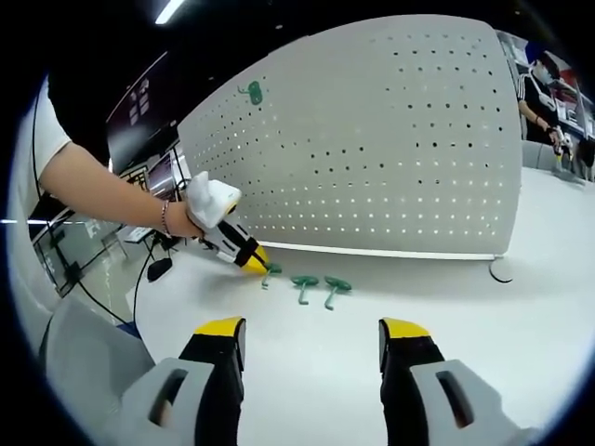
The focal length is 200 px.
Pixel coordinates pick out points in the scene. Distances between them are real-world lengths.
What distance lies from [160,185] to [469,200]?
107.3cm

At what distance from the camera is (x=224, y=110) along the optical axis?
31.7cm

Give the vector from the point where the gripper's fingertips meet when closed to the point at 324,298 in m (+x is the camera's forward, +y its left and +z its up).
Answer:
(0.141, -0.012, -0.046)

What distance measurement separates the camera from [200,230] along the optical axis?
0.937ft

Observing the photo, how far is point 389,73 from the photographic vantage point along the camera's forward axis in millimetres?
177

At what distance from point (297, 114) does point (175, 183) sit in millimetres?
665

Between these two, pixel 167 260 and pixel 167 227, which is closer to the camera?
pixel 167 227

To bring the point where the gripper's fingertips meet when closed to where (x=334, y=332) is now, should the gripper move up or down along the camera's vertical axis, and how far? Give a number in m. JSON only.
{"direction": "down", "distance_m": 0.070}

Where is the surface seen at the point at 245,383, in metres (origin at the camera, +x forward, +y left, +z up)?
(0.164, 0.072, -0.177)

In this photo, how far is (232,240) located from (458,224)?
1.192ft

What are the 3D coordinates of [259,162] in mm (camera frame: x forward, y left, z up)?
(344, 91, 123)

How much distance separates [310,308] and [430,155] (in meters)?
0.265

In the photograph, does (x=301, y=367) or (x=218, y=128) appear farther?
(x=218, y=128)

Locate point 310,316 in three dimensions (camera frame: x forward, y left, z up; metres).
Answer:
(0.244, -0.003, -0.118)

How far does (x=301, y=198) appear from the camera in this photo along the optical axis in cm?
34.3

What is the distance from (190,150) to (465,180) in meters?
0.598

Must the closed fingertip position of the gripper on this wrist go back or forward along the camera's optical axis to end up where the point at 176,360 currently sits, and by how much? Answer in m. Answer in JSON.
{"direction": "back", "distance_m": 0.076}

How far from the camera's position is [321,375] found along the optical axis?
16.3 cm

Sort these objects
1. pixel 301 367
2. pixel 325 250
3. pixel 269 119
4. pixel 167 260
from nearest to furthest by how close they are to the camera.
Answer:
1. pixel 301 367
2. pixel 269 119
3. pixel 325 250
4. pixel 167 260

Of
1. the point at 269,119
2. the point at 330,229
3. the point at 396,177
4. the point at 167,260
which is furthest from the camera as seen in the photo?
the point at 167,260

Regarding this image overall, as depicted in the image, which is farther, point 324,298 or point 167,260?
point 167,260

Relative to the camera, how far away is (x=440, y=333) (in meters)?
0.163

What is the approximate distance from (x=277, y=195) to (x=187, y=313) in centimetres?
28.6

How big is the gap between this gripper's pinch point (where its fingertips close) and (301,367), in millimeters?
111

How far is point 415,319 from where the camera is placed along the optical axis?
194mm

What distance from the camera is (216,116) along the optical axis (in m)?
0.335

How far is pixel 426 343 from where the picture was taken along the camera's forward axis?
69 millimetres
